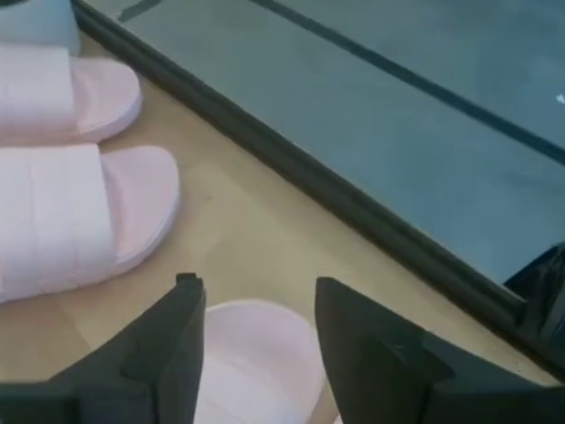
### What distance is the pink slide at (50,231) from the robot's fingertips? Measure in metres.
0.198 metres

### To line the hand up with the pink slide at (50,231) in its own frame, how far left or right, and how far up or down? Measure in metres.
0.121 metres to the left, 0.039 metres down

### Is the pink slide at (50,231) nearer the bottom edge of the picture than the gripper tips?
no

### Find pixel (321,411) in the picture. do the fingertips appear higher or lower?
higher

